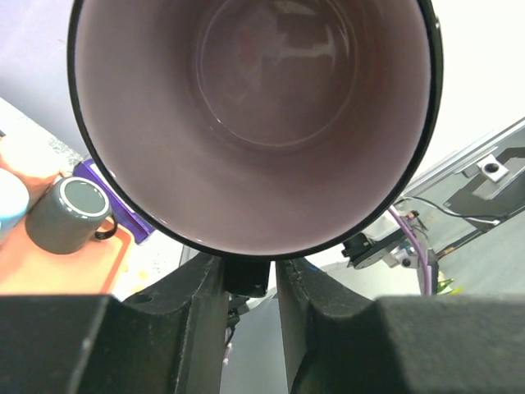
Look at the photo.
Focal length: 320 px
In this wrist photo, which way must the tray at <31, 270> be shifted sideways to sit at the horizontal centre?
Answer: right
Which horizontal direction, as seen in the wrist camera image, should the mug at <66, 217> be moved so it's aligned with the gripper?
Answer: right
